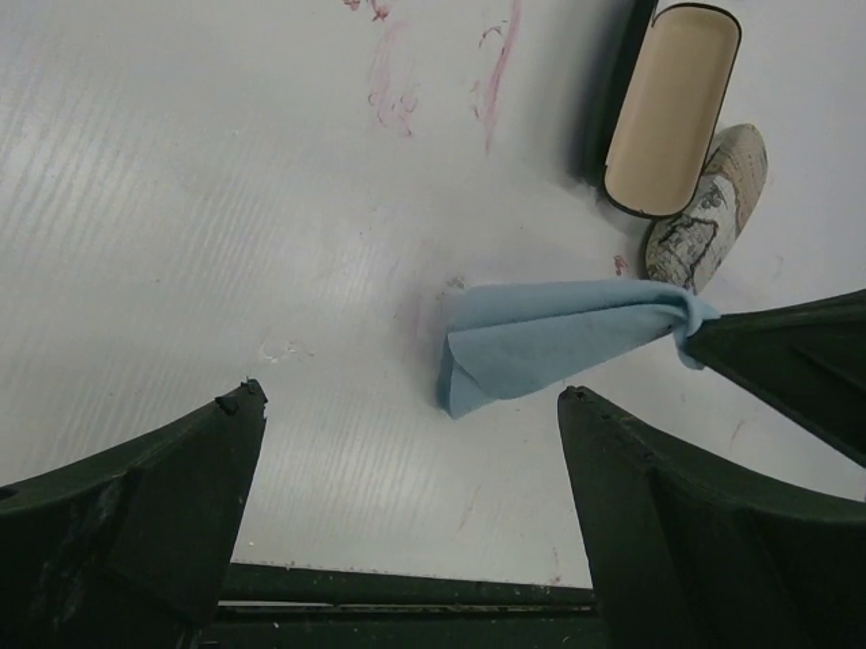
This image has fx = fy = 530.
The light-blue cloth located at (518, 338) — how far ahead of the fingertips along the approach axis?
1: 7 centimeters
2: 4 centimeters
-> 1
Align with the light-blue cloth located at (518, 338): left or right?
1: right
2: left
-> 1
